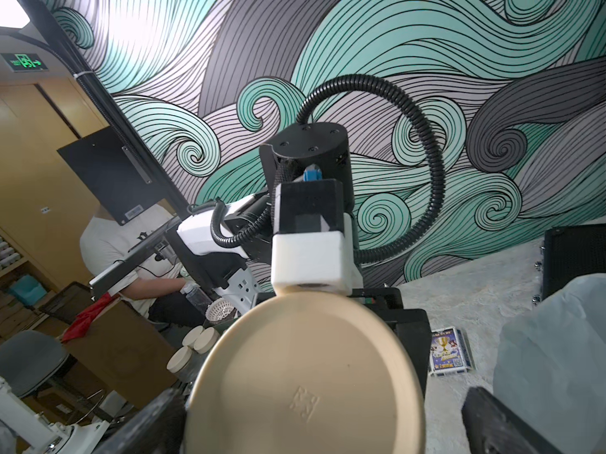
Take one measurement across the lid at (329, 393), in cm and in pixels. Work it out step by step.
Physical span ≈ 7.9 cm
Edge pixels: (192, 393), (421, 393)
Apparent span = 421 - 192 = 229 px
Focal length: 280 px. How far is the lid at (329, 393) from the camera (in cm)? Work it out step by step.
Distance = focal length · physical span / apparent span = 280 · 7.9 / 229 = 9.7 cm
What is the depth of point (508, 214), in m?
0.74
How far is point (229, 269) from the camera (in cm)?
50.4
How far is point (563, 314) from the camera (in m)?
0.25
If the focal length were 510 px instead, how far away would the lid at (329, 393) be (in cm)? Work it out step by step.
Distance = focal length · physical span / apparent span = 510 · 7.9 / 229 = 17.6 cm
